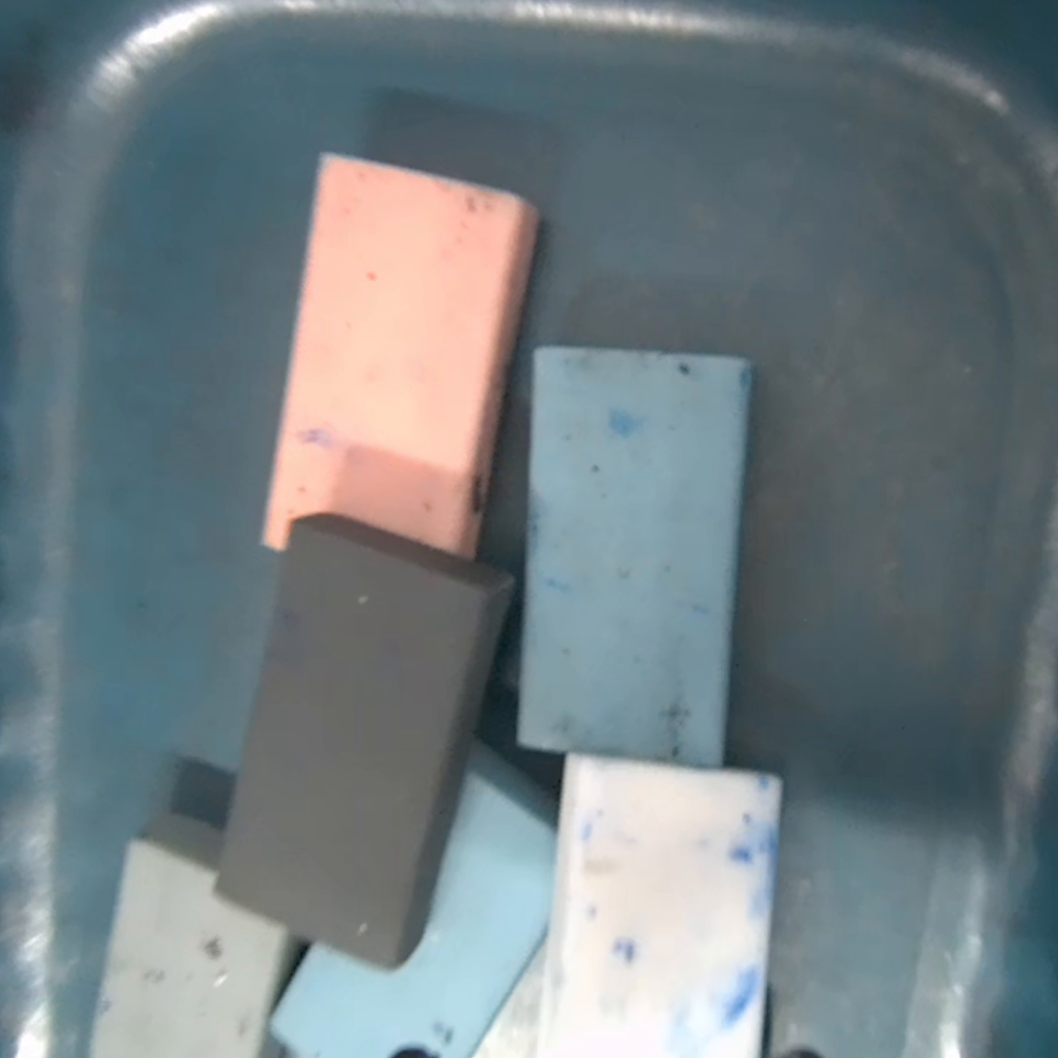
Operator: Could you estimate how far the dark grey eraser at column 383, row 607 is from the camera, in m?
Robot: That's 0.106 m.
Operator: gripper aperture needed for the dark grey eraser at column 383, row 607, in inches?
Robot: I'd put it at 1.0 in.
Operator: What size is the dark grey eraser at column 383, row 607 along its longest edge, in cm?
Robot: I'd guess 4.5 cm.
